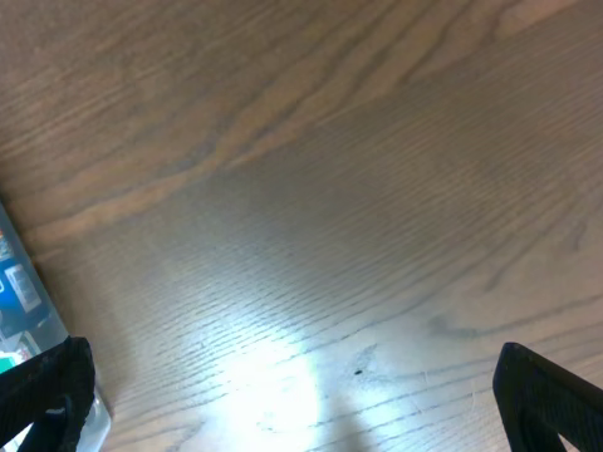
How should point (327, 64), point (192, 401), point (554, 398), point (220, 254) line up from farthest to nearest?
point (192, 401) → point (220, 254) → point (327, 64) → point (554, 398)

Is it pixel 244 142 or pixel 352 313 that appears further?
pixel 352 313

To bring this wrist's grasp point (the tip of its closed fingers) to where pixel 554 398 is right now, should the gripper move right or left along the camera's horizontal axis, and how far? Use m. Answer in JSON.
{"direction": "right", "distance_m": 0.049}

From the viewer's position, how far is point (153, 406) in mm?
343

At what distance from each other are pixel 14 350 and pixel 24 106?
173 mm

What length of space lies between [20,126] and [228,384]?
25.8 centimetres

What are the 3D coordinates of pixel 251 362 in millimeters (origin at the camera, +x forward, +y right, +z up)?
(340, -41, -114)

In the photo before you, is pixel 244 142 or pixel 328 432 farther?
pixel 328 432

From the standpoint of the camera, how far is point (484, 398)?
0.36 meters

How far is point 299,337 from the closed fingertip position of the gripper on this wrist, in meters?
0.25

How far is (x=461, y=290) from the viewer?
1.105 ft

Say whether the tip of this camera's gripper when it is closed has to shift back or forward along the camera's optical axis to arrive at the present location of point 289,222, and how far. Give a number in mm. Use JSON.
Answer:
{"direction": "forward", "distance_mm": 222}

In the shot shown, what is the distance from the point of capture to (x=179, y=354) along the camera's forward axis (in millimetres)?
335

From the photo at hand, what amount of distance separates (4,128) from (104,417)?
244 millimetres

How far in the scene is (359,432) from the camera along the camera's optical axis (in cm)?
35.9

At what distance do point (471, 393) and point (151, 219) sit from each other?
0.31 m

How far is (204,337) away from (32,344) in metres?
0.12

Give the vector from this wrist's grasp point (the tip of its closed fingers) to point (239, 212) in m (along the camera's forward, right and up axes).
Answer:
(0.219, -0.046, 0.045)

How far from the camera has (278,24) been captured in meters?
0.29

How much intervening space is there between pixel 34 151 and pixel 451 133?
31.3cm

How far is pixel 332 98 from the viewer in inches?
11.81

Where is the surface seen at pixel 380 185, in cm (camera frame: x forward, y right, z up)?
(31.5, 6.0, 3.1)

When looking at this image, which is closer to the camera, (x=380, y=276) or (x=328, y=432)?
(x=380, y=276)

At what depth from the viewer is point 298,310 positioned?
0.33 m

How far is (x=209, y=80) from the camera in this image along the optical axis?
0.961 feet

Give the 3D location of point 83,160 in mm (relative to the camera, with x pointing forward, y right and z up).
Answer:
(299, -163, 49)

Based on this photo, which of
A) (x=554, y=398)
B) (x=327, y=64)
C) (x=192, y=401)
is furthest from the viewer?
(x=192, y=401)
